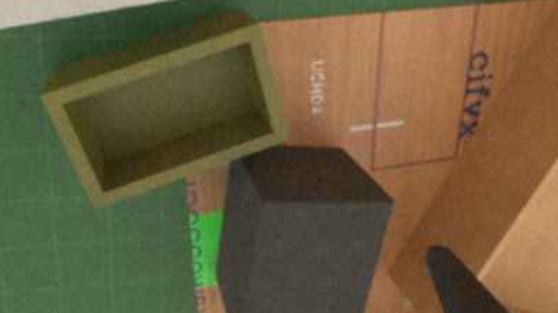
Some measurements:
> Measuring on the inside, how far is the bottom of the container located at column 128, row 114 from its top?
3 centimetres
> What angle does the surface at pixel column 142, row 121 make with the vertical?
90°
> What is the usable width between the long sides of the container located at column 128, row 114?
4 centimetres
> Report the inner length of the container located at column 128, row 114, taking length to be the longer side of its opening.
8 centimetres
